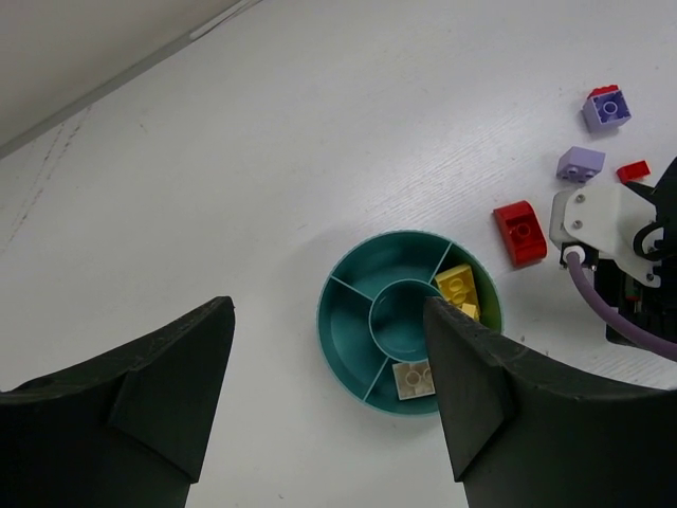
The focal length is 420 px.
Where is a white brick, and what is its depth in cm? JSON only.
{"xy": [416, 378], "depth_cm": 36.3}
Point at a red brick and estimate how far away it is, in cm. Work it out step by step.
Location: (519, 232)
Edges: (510, 204), (533, 263)
Size in pixels = sqrt((533 - 510)^2 + (263 - 204)^2) = 63 px
Physical size ≈ 6.3 cm
Depth = focal length * physical size / size in pixels = 420 * 6.3 / 63 = 42.0 cm
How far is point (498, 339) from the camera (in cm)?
10.0
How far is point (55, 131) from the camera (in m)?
0.500
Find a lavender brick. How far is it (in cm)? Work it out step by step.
Location: (581, 164)
Edges: (576, 182), (584, 148)
Size in pixels = sqrt((584 - 576)^2 + (182 - 148)^2) = 35 px
Physical size ≈ 3.5 cm
Depth = focal length * physical size / size in pixels = 420 * 3.5 / 35 = 42.0 cm
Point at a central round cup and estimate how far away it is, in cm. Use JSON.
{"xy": [397, 318], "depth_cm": 39.5}
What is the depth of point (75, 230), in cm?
47.6
